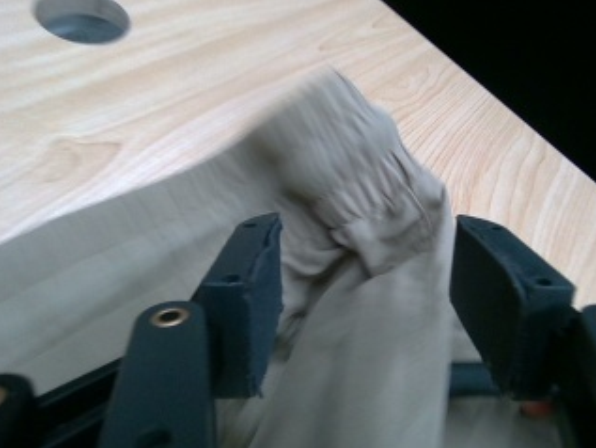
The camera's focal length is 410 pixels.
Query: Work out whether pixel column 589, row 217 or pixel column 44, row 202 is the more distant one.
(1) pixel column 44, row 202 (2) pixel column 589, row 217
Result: (2)
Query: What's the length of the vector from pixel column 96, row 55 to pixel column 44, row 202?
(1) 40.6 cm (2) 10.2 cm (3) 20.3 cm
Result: (2)
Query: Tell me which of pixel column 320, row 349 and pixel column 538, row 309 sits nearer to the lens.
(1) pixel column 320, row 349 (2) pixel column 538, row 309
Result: (2)
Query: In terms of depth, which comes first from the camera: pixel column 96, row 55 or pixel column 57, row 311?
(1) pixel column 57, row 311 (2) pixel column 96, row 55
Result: (1)
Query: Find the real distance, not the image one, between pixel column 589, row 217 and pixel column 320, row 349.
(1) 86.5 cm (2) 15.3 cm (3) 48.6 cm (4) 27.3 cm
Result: (4)
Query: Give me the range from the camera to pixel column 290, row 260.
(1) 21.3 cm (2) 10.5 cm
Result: (1)
